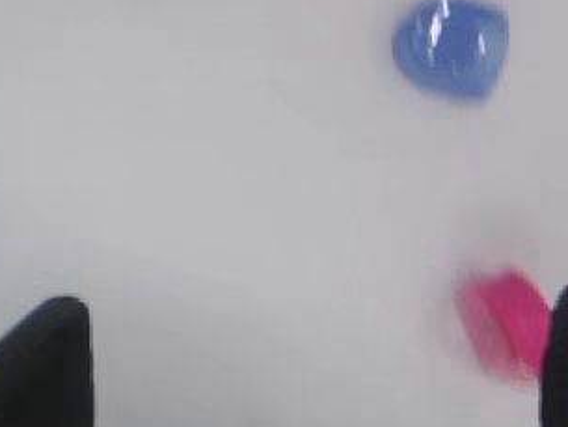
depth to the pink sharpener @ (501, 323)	29.4 cm
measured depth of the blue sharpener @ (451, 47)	32.0 cm
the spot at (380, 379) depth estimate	32.1 cm
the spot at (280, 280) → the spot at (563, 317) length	20.9 cm
